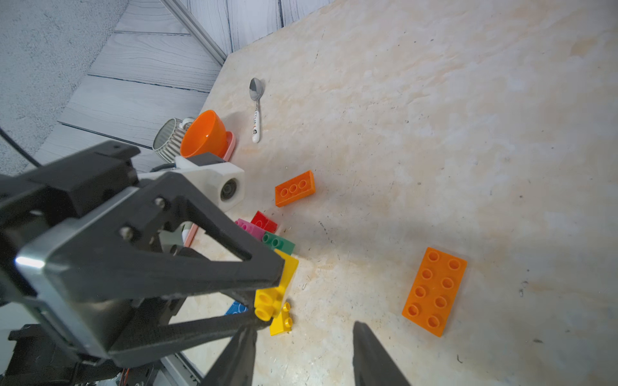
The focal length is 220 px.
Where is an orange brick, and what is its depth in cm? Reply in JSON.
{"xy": [435, 291], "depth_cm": 18.2}
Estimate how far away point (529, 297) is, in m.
0.160
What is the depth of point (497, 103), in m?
0.222
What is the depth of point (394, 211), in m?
0.235
